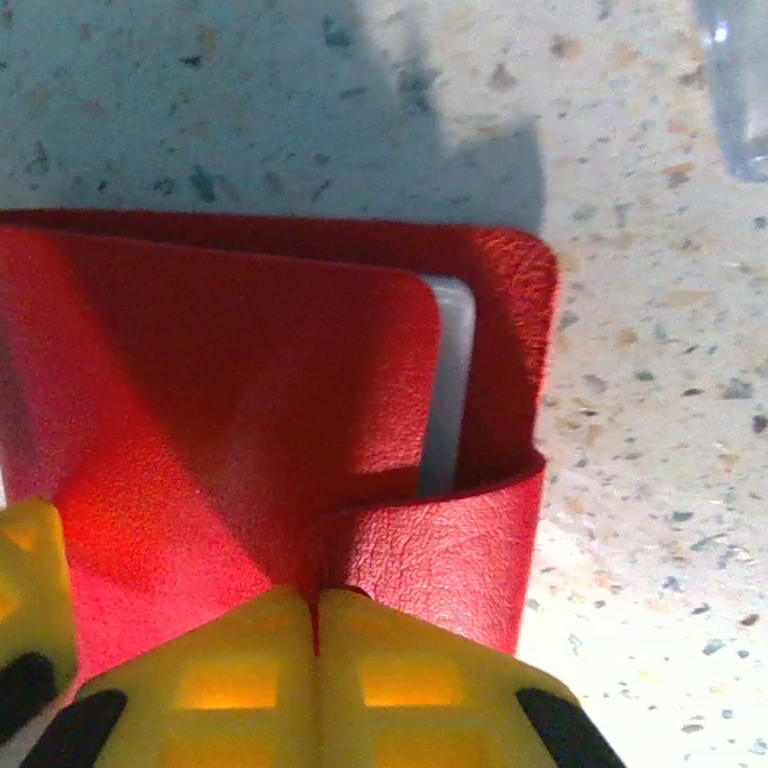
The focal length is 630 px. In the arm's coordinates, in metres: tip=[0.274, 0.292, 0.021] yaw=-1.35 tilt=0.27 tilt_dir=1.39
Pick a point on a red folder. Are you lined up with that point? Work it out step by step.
Red folder: at (208, 383)
Where the gripper would land: (340, 562)
Offset right in the image ≈ -0.016 m
Offset up in the image ≈ 0.036 m
Image right, in the arm's axes = (cos(yaw), sin(yaw)) = (cos(-1.35), sin(-1.35)) = (0.219, -0.976)
Image up, in the arm's axes = (-sin(yaw), cos(yaw)) = (0.976, 0.219)
Move = offset right × image right + offset up × image up = -0.016 × (0.219, -0.976) + 0.036 × (0.976, 0.219) = (0.032, 0.024) m
New position = tip + move = (0.274, 0.292) + (0.032, 0.024) = (0.306, 0.316) m
Length of the move = √(0.032² + 0.024²) = 0.040 m
Lined up (within 0.02 m)? 0.040 ≥ 0.02, so no
